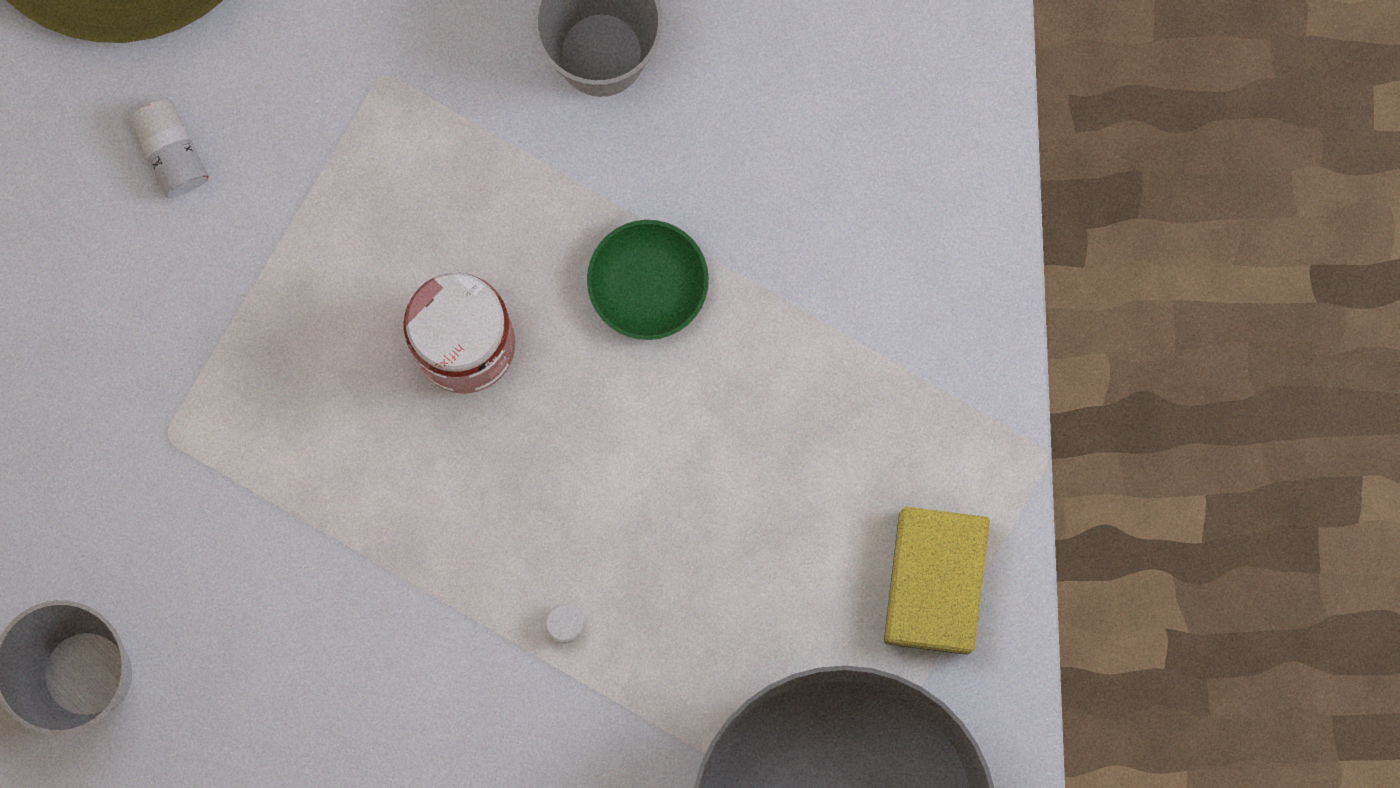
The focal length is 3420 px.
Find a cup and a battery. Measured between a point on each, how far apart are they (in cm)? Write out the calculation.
Cup: at (62, 667), depth ~ 233.9 cm
Battery: at (168, 148), depth ~ 235.5 cm
Difference across the image ~ 36.3 cm
Depth difference = 235.5 - 233.9 = 1.6 cm
Total distance = sqrt(difference across the image**2 + depth difference**2) = sqrt(36.3**2 + 1.6**2) = 36.3 cm
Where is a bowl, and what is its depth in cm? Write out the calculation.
Position in the image: (647, 279)
Edge pixels: (587, 280), (708, 280)
Size in the image = 708 - 587 = 121 px
Actual size ~ 8.4 cm
Depth = focal length * actual size / size in the image = 3420 * 8.4 / 121 = 237.4 cm
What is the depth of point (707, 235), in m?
2.383
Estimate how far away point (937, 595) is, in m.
2.314
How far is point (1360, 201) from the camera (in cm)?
303.7
